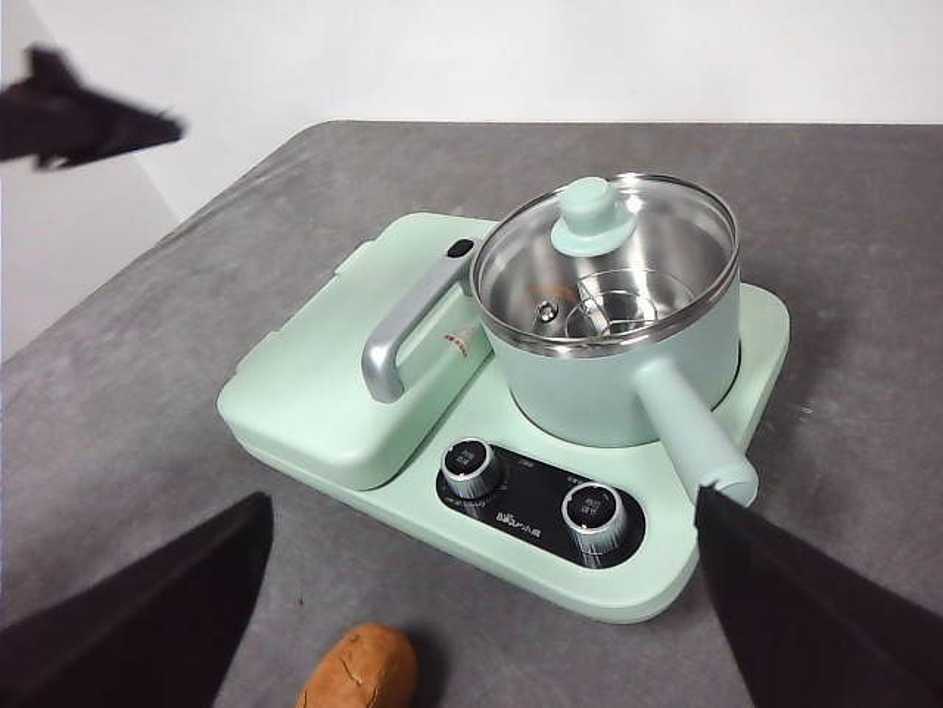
Determine the physical width of the knob at (594, 515). Answer in a sentence.
I'd put it at 1.2 inches.
Roughly how long would you say the lid at (604, 264) is? Tell me briefly.
Around 6.0 inches, longest side.
